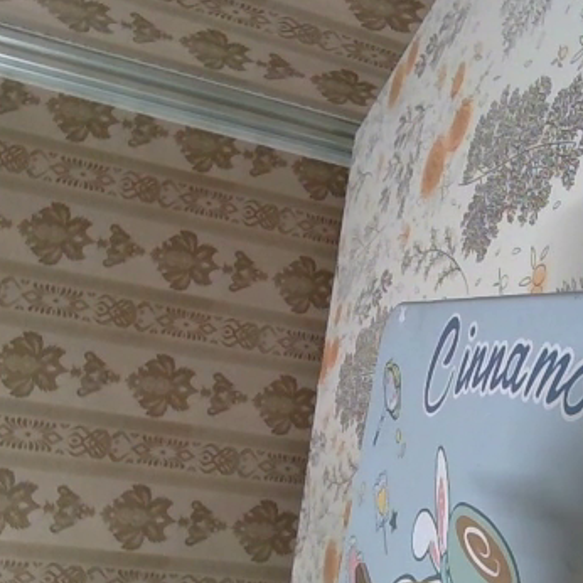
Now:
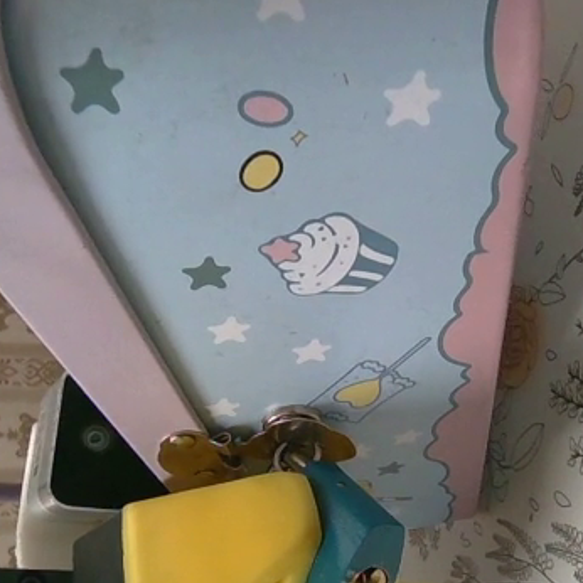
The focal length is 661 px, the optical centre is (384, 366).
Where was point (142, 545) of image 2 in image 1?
out of view
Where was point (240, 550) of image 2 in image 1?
out of view
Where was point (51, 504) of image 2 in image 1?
out of view
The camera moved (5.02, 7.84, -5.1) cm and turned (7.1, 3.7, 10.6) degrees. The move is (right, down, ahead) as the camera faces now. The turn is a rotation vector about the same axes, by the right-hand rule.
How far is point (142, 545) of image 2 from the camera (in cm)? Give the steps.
Same point in image 1: out of view, so can't triangulate
Depth by eye ≈ 11.5 cm
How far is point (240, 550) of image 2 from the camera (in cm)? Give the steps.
Same point in image 1: out of view, so can't triangulate
Depth by eye ≈ 11.0 cm
